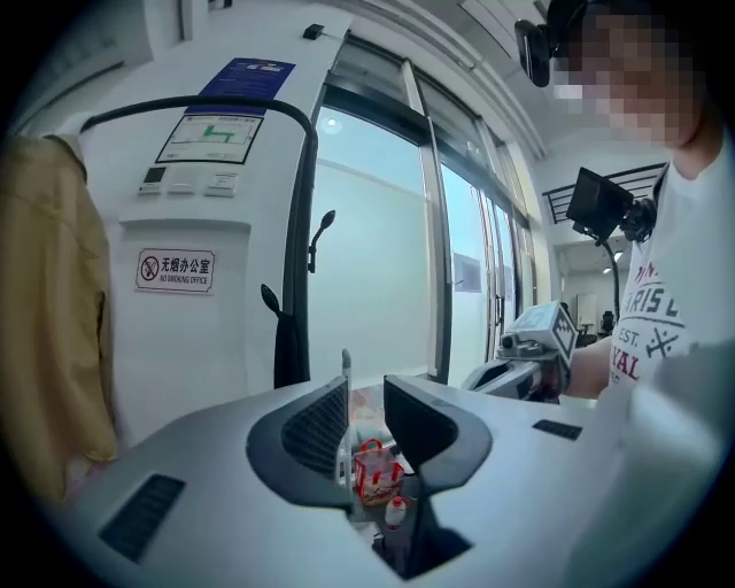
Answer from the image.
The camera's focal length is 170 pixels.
Prompt: What distance separates the spot at (233, 231) from the camera?
Response: About 15.1 in.

Prompt: What depth does the camera see the coat rack at pixel (291, 310) at?
Response: Roughly 9.9 in.

Prompt: Work out which of the spot at (457, 310) and the spot at (329, 159) is closer to the camera.
Response: the spot at (329, 159)

